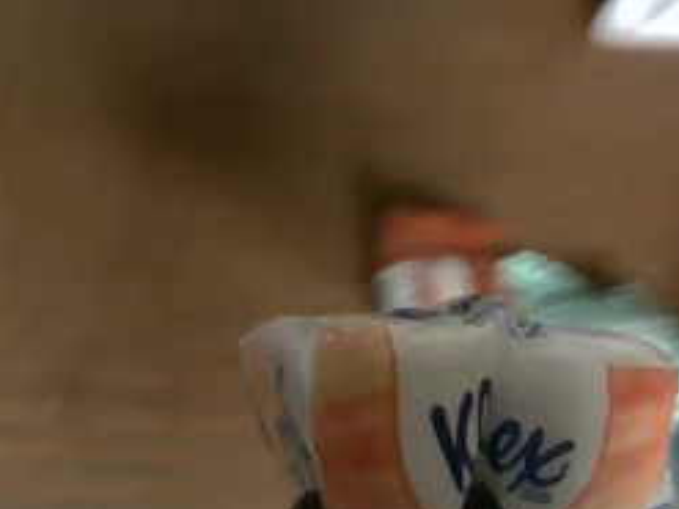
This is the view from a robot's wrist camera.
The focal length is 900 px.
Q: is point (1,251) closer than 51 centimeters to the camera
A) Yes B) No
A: A
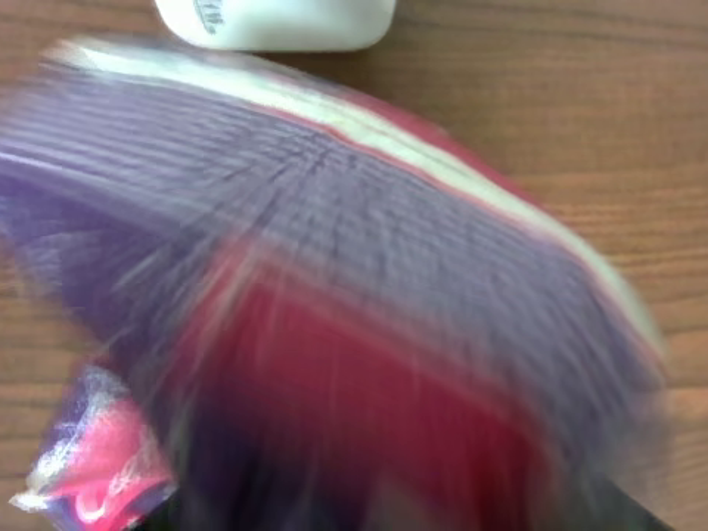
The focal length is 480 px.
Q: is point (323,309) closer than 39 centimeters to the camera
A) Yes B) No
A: A
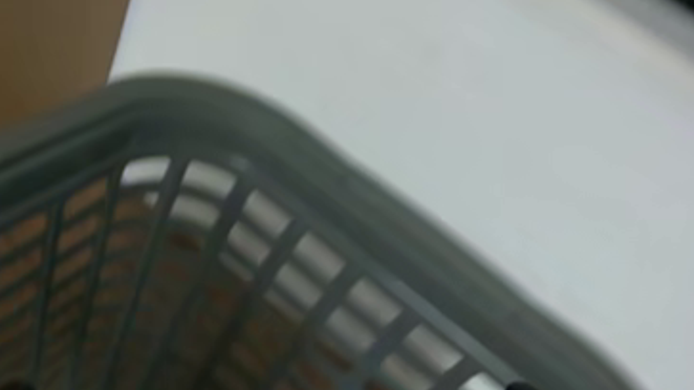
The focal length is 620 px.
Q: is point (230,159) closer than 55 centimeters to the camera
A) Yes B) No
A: A
